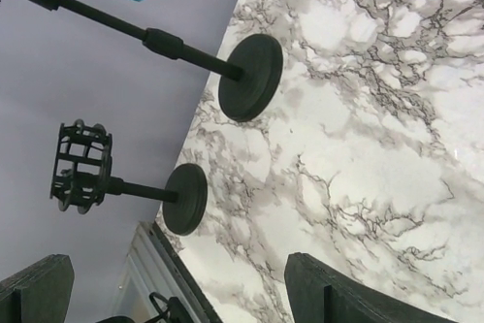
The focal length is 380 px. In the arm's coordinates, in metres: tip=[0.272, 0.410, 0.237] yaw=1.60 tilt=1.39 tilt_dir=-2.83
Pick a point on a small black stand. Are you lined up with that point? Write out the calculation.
Small black stand: at (84, 146)
Going straight down, the gripper lands at: (450, 299)
Error right in the picture ≈ -0.291 m
Error up in the picture ≈ 0.212 m
Picture right, in the arm's axes = (cos(yaw), sin(yaw)) = (cos(1.60), sin(1.60)) = (-0.029, 1.000)
Picture up, in the arm's axes = (-sin(yaw), cos(yaw)) = (-1.000, -0.029)
Move = error right · picture right + error up · picture up = -0.291 · (-0.029, 1.000) + 0.212 · (-1.000, -0.029) = (-0.204, -0.297) m
Goal = tip + move = (0.272, 0.410) + (-0.204, -0.297) = (0.068, 0.113) m
Distance to move = √((-0.204)² + (-0.297)²) = 0.360 m
Lined up (within 0.02 m)? 0.360 ≥ 0.02, so no
